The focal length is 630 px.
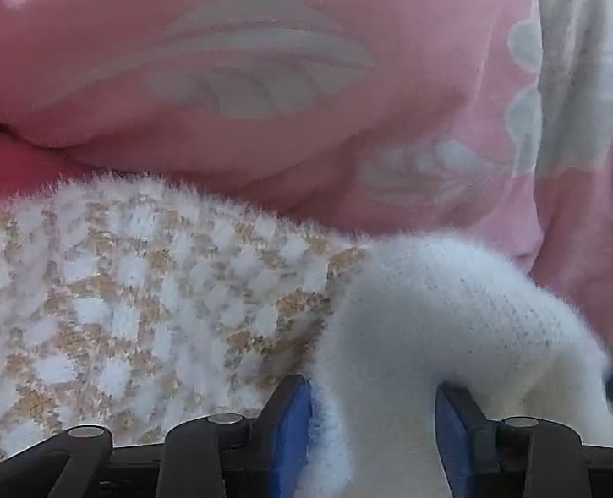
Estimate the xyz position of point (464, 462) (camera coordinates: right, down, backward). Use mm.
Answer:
(26, 36, -99)

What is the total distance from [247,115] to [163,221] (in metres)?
0.038

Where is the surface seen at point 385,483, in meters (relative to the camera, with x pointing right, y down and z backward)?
(0.017, 0.054, -0.137)

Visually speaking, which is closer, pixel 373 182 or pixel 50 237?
pixel 50 237

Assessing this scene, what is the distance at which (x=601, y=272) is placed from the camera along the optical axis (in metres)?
0.251

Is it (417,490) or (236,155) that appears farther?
(236,155)

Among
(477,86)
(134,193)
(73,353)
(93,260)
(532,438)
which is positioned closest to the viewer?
(532,438)

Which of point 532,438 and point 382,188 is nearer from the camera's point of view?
point 532,438

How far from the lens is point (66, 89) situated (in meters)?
0.166

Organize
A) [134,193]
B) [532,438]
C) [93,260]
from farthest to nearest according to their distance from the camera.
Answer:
[134,193] > [93,260] > [532,438]

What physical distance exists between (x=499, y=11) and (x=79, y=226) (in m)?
0.147

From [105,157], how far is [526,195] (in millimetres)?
151

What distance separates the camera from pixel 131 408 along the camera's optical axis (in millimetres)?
124

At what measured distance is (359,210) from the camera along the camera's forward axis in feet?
0.676

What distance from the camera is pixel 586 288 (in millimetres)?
252

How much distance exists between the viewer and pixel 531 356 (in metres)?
0.139

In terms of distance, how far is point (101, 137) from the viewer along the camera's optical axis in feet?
0.588

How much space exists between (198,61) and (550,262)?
164 mm

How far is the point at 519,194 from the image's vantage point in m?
0.225

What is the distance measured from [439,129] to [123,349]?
0.120 m

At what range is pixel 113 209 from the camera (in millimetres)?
160

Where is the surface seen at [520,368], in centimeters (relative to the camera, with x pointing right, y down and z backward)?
(4.9, 2.8, -13.9)

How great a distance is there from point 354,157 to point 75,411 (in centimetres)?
11.4
